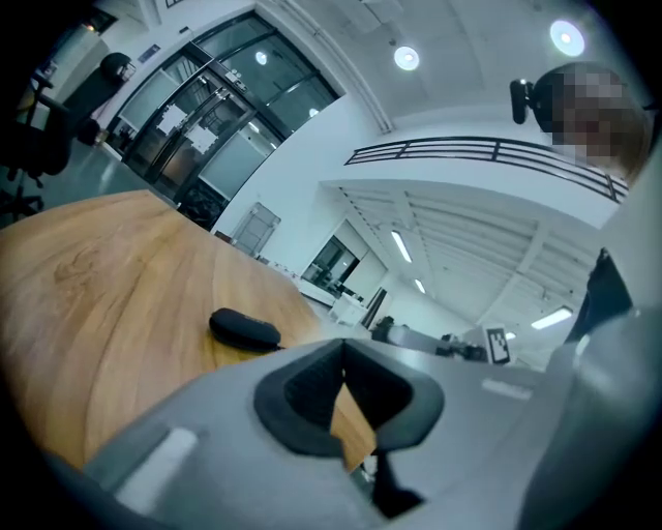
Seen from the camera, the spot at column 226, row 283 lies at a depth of 0.44 m.
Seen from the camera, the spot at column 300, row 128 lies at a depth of 2.57 m.
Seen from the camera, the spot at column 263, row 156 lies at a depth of 2.68 m.
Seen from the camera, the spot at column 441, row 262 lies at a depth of 2.96 m.
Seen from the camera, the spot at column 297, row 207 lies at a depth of 3.17 m.
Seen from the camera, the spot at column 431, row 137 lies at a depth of 2.11 m.
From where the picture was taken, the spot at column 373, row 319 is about 5.65 m away.
